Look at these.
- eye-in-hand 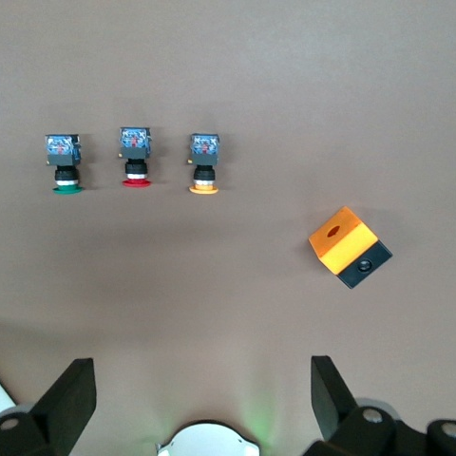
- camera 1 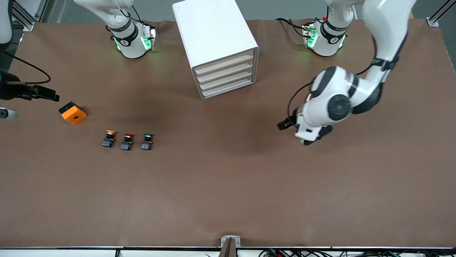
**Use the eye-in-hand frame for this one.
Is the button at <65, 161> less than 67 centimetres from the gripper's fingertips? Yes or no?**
yes

